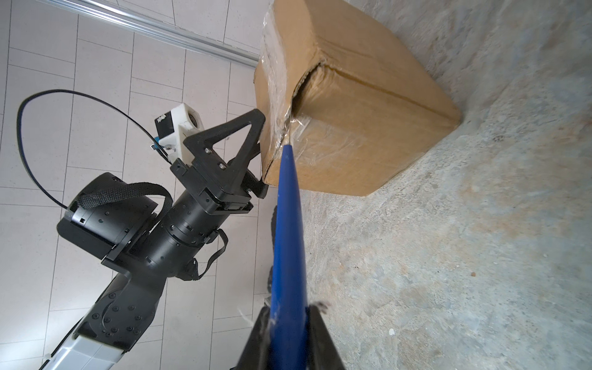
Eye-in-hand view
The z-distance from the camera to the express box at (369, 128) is 18.0 cm.
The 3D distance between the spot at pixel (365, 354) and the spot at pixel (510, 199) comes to 24.0 cm.
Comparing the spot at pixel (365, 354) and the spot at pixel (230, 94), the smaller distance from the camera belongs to the spot at pixel (365, 354).
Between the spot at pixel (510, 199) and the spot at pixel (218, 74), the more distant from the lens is the spot at pixel (218, 74).
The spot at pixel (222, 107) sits 67.0 cm from the camera.
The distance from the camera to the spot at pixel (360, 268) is 30.4 cm.
